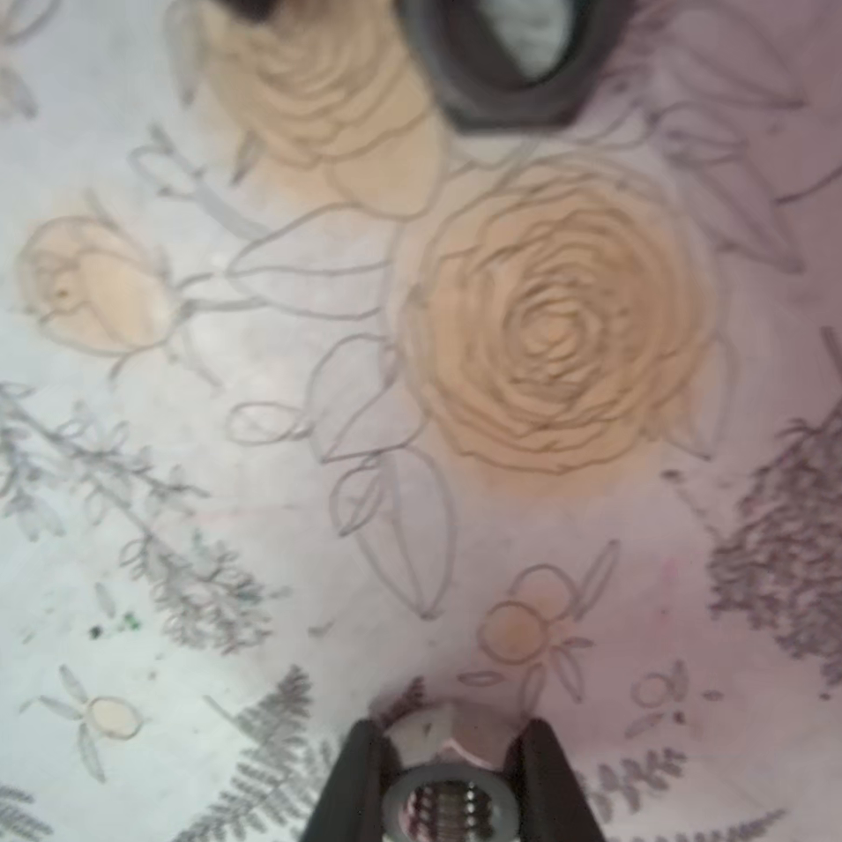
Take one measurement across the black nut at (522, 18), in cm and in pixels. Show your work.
Real size ≈ 2.1 cm
Edge pixels: (398, 18), (629, 18)
Size in pixels = 629 − 398 = 231 px
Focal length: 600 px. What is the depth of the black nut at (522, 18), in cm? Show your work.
Distance = focal length × real size ÷ size in pixels = 600 × 2.1 ÷ 231 = 5.5 cm
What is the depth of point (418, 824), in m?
0.09
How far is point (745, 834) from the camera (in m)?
0.10
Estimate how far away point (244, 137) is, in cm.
6.9
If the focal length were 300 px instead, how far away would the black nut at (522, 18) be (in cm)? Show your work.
Distance = focal length × real size ÷ size in pixels = 300 × 2.1 ÷ 231 = 2.7 cm
